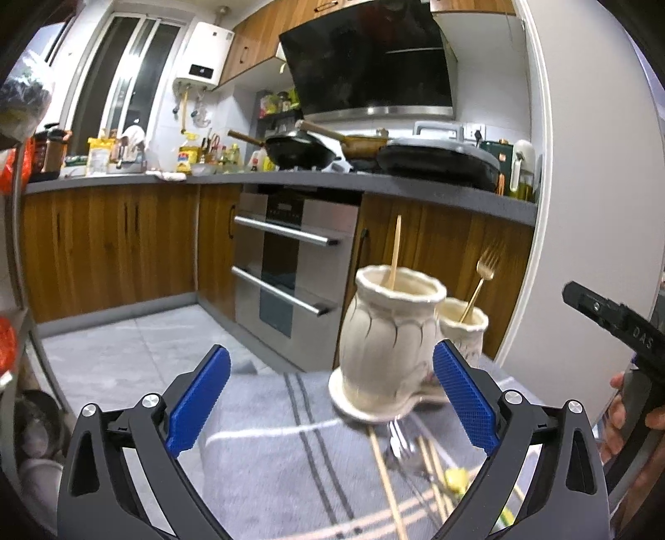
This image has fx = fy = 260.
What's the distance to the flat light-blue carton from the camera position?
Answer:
Not in the image
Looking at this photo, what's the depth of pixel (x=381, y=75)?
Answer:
0.908 m
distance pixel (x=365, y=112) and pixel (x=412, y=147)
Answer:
0.827 m
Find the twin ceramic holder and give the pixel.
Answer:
(x=387, y=337)
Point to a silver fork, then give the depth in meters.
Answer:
(x=401, y=445), 0.207 m
